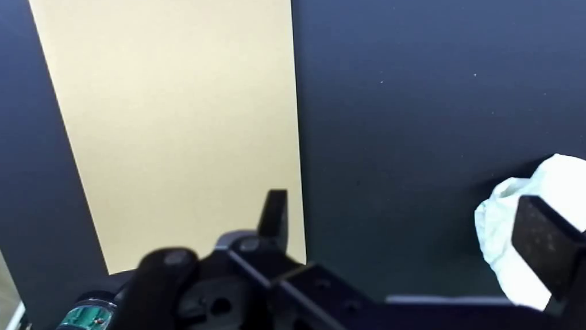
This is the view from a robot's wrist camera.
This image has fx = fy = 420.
Q1. Could you estimate how far the cloth located at (x=571, y=191) is from the camera? In cm, please. Answer in a sentence.
A1. From the viewpoint of this photo, the cloth located at (x=571, y=191) is 53.5 cm away.

Q2. whats closer to the camera the spot at (x=50, y=274) or the spot at (x=276, y=157)
Answer in a sentence.
A2. Between the spot at (x=50, y=274) and the spot at (x=276, y=157), the one closer to the camera is the spot at (x=276, y=157).

Q3. Let me know how far beyond the spot at (x=583, y=317) the spot at (x=156, y=11) sits along the viewing direction. In cm, please. Answer in a sentence.
A3. Compared with the spot at (x=583, y=317), the spot at (x=156, y=11) is farther from the lens by 43.7 cm.

